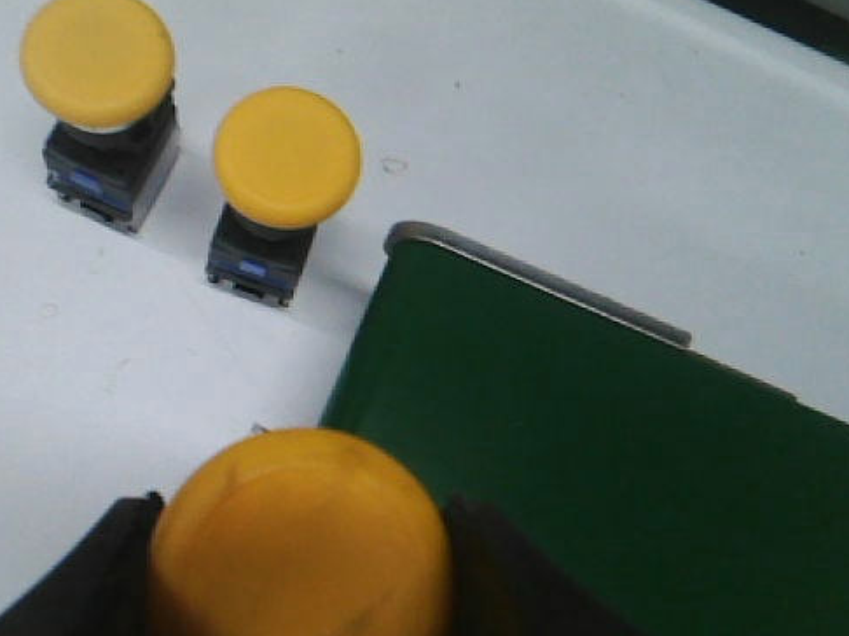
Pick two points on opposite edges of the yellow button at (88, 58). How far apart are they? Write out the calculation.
Physical size: about 3.8 cm
Endpoints: (21, 58), (173, 58)
Size in the image = 173 - 21 = 152 px
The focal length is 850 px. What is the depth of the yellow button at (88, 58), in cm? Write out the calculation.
Distance = focal length * physical size / size in the image = 850 * 3.8 / 152 = 21.2 cm
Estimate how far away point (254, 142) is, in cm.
21.6
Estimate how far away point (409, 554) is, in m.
0.11
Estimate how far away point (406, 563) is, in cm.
10.7
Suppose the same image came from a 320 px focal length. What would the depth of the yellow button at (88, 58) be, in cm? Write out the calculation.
Distance = focal length * physical size / size in the image = 320 * 3.8 / 152 = 8.0 cm
